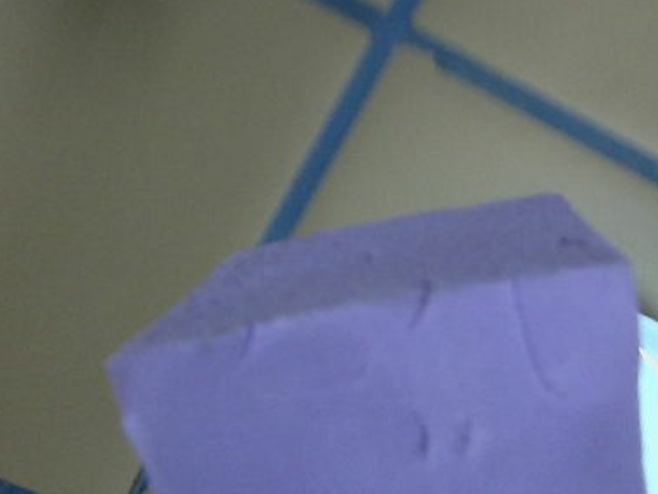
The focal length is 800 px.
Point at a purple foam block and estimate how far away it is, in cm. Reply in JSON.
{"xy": [382, 420], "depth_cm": 9.7}
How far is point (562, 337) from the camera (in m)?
0.09
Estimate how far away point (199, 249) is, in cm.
31.7
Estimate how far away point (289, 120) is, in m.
0.31
